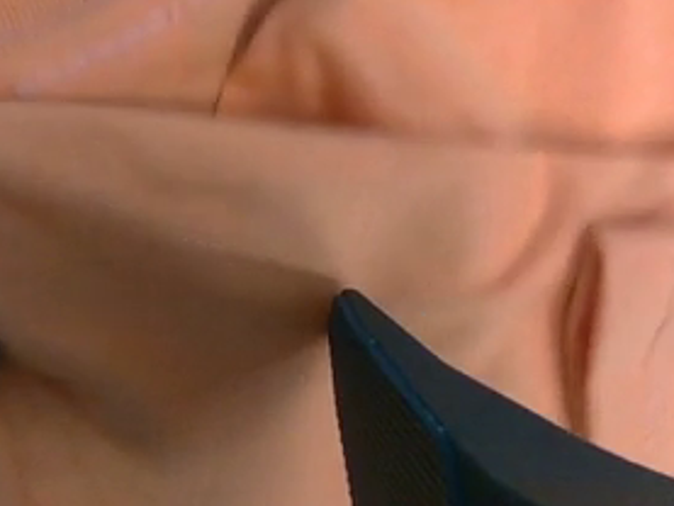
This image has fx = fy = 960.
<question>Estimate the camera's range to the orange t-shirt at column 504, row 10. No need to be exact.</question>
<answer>about 16 centimetres</answer>
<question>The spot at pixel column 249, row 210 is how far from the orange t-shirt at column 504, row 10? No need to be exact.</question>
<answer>about 5 centimetres</answer>
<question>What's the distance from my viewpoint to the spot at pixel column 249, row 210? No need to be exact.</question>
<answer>about 14 centimetres</answer>
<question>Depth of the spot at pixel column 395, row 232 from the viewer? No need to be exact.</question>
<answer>about 15 centimetres</answer>
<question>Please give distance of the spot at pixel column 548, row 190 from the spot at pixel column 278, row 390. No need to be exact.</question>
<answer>about 6 centimetres</answer>
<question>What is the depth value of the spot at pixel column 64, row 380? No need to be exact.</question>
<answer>about 15 centimetres</answer>
